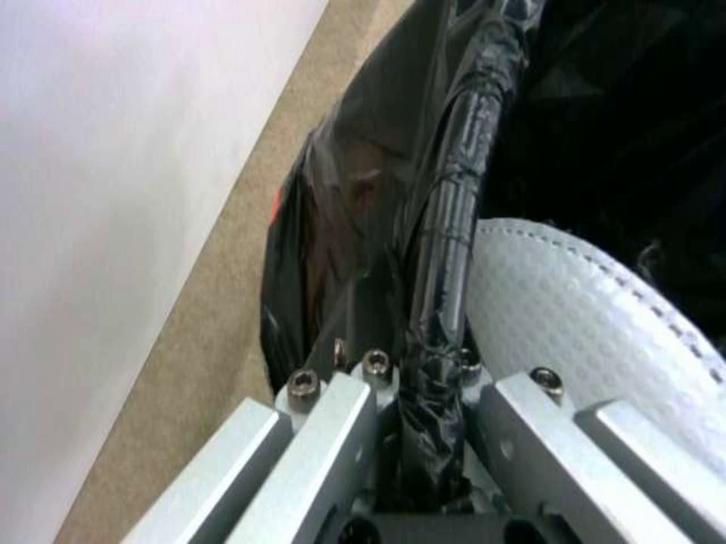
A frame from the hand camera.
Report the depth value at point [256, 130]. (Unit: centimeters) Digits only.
65.1
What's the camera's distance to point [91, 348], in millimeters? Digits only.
361
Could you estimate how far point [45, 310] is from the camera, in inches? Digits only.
11.7
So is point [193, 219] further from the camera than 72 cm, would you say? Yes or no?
no
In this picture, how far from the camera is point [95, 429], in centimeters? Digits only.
40.3
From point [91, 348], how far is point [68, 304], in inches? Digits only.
2.2
